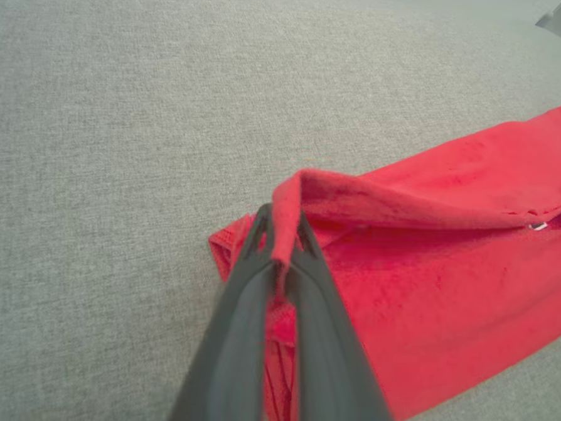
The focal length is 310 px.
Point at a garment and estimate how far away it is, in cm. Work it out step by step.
Position in the image: (473, 263)
Edges: (441, 145), (545, 343)
Span in pixels = √((545 - 441)² + (343 - 145)²) = 224 px
Physical span ≈ 14.9 cm
Distance = focal length · physical span / span in pixels = 310 · 14.9 / 224 = 20.6 cm
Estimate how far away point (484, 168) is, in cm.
23.5
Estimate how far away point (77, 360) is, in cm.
12.5
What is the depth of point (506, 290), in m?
0.192
